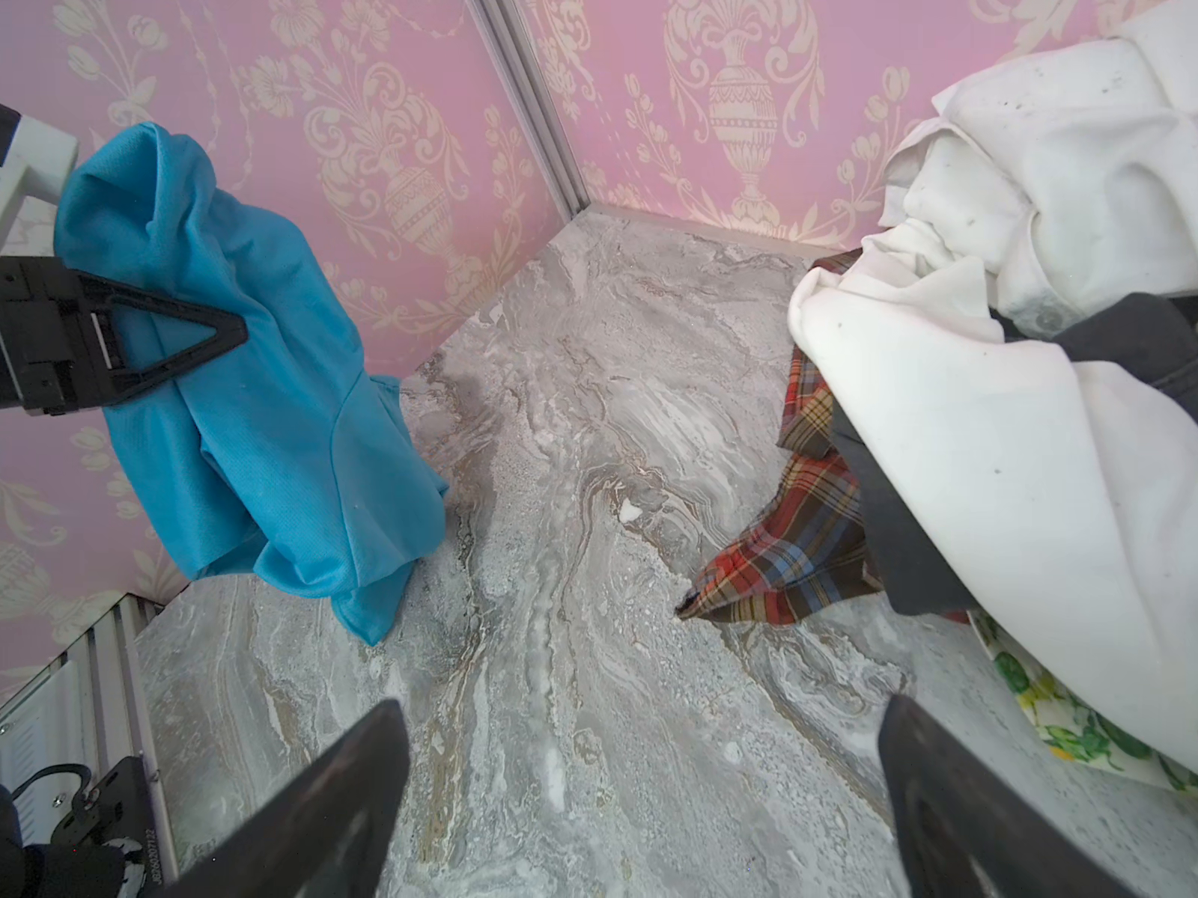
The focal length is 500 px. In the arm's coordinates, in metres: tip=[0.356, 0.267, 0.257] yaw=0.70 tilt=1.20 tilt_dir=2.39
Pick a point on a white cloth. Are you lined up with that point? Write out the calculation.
White cloth: pixel (1131, 163)
Spot straight below the gripper: (768, 839)
Offset right in the image: about 0.223 m
Offset up in the image: about 0.218 m
Image right, in the arm's axes = (cos(yaw), sin(yaw)) = (cos(0.70), sin(0.70)) = (0.765, 0.644)
Image up, in the arm's axes = (-sin(yaw), cos(yaw)) = (-0.644, 0.765)
Move = offset right * image right + offset up * image up = 0.223 * (0.765, 0.644) + 0.218 * (-0.644, 0.765) = (0.030, 0.310) m
Target = tip + move = (0.356, 0.267) + (0.030, 0.310) = (0.386, 0.577) m
Length of the move = sqrt(0.030^2 + 0.310^2) = 0.311 m
Lined up (within 0.02 m)? 0.311 >= 0.02, so no
